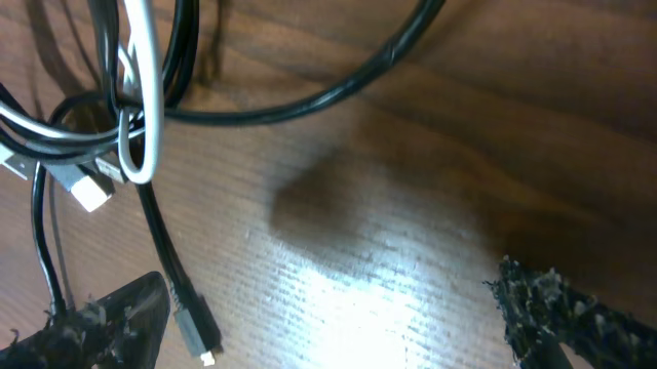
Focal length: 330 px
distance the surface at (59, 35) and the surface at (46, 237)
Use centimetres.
10.5 centimetres
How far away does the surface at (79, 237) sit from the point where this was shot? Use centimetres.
16.8 centimetres
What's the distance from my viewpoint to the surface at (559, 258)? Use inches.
3.5 inches
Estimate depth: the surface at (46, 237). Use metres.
0.179 metres
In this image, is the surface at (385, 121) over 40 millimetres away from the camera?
yes
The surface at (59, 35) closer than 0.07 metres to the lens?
no
